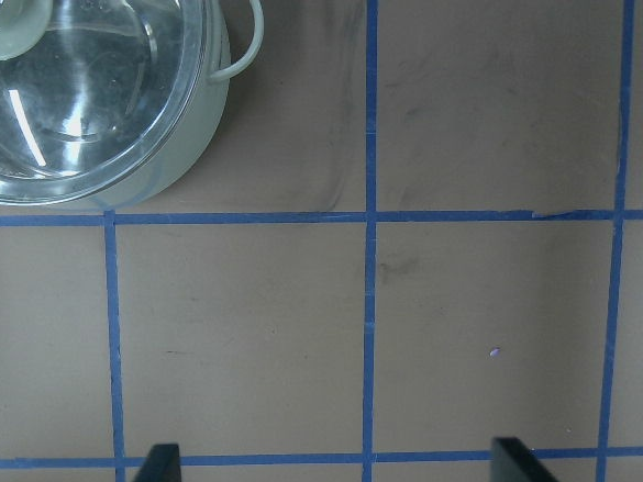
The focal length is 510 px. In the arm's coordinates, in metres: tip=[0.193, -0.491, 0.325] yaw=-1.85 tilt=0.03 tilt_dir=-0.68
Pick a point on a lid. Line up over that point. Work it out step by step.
Lid: at (47, 125)
Where the gripper would land: (303, 304)
Gap right in the image: about -0.196 m
Gap up in the image: about 0.154 m
Image right, in the arm's axes = (cos(yaw), sin(yaw)) = (cos(-1.85), sin(-1.85)) = (-0.276, -0.961)
Image up, in the arm's axes = (-sin(yaw), cos(yaw)) = (0.961, -0.276)
Move = gap right * image right + gap up * image up = -0.196 * (-0.276, -0.961) + 0.154 * (0.961, -0.276) = (0.202, 0.146) m
Target = tip + move = (0.193, -0.491) + (0.202, 0.146) = (0.395, -0.345) m
Distance to move = sqrt(0.202^2 + 0.146^2) = 0.249 m
Lined up before the move (within 0.02 m)? 0.249 >= 0.02, so no
